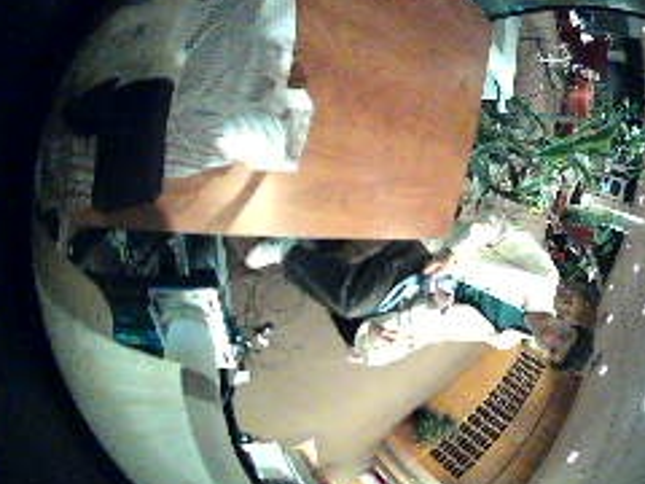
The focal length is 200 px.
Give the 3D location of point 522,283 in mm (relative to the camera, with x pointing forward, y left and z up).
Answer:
(478, -693, -175)

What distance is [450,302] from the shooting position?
67.3 cm

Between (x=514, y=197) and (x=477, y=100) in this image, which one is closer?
(x=477, y=100)

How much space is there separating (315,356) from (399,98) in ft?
5.56

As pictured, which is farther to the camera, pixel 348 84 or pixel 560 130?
pixel 560 130

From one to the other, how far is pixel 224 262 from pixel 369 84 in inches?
35.92

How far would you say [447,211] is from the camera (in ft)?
1.25

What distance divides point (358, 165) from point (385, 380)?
8.557 feet

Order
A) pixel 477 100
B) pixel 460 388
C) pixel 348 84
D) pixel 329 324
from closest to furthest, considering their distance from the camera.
pixel 348 84 < pixel 477 100 < pixel 329 324 < pixel 460 388

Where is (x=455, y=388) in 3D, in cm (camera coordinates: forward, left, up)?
(322.3, -258.8, -338.3)

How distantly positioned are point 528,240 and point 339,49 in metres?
0.88

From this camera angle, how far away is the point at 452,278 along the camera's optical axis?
65.1cm

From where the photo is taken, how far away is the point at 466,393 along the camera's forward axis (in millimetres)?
3022

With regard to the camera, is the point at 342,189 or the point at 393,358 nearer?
the point at 342,189

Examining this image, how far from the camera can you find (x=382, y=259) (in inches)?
26.25

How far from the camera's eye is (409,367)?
220.5 cm

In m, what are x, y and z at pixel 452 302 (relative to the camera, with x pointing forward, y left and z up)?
(0.685, -0.507, -0.262)

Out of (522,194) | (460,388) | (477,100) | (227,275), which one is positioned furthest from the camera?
(460,388)

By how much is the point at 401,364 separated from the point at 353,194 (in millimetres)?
2502

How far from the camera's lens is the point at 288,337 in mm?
1362

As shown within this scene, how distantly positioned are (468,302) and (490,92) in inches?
43.61

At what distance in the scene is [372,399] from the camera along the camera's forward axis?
7.086 ft

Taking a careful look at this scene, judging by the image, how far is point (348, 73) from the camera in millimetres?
227
